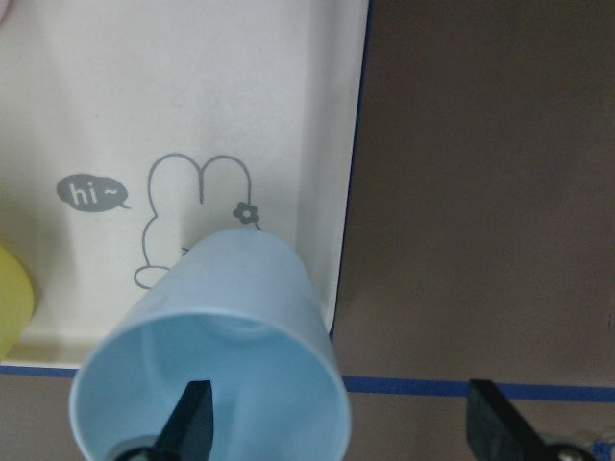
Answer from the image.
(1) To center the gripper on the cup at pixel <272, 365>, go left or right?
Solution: Left.
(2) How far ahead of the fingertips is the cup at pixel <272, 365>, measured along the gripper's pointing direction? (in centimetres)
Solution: Around 2.3 cm.
